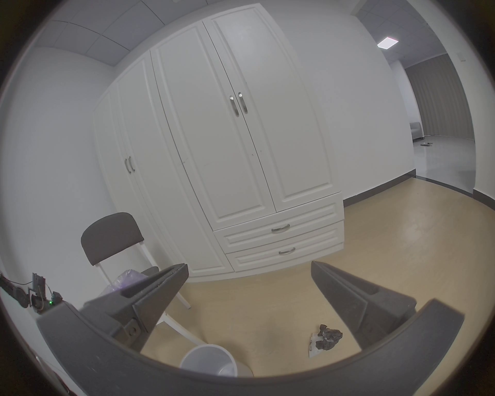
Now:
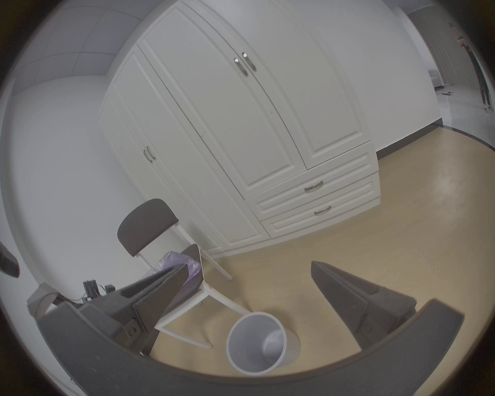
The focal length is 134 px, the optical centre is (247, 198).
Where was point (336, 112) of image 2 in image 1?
[311, 164]
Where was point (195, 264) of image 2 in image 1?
hidden
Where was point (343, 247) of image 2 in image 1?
[303, 288]
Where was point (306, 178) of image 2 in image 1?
[274, 219]
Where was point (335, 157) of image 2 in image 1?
[303, 204]
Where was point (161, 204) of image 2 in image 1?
[130, 219]
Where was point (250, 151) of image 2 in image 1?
[226, 187]
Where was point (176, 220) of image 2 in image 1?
[142, 239]
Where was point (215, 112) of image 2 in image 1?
[201, 143]
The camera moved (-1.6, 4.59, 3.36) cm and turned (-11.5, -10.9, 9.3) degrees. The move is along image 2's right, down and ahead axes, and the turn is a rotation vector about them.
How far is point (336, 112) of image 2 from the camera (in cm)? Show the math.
Same point in image 1: (311, 164)
Lens distortion: too large to triangulate
Depth by eye ~ 48.7 cm
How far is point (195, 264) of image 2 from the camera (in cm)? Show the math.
Same point in image 1: hidden, so can't triangulate
Depth by eye ~ 46.3 cm
